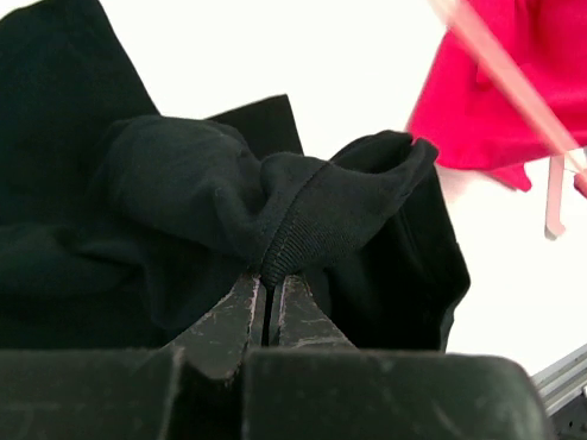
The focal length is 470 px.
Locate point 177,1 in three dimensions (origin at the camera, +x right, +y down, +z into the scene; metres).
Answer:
(-0.085, -0.159, 0.339)

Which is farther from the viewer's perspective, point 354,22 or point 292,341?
point 354,22

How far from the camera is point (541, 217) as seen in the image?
1.797 ft

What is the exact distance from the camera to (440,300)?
0.21 m

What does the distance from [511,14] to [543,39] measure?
0.04 metres

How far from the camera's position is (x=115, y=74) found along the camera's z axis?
298mm

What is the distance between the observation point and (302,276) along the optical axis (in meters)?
0.13

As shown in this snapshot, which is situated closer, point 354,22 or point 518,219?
point 354,22

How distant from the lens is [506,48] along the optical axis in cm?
47.7

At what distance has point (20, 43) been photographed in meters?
0.28

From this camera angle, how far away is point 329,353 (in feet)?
0.11

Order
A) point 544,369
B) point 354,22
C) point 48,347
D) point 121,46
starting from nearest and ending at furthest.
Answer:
point 48,347 < point 121,46 < point 354,22 < point 544,369

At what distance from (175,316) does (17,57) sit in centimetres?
18.1

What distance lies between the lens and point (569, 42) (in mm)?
457

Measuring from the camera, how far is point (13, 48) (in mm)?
275

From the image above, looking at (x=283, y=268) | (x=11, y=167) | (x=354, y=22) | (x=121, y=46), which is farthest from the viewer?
(x=354, y=22)

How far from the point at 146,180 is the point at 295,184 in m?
0.11

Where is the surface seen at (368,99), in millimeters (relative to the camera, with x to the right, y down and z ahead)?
(69, -110, 426)

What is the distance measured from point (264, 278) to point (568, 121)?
35.8 cm

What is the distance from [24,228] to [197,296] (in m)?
0.09

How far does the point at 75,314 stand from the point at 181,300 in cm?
5.3

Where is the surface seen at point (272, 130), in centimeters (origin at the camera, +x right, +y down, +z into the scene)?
(-1.6, -7.0, 36.6)

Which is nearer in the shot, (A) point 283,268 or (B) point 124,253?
(A) point 283,268
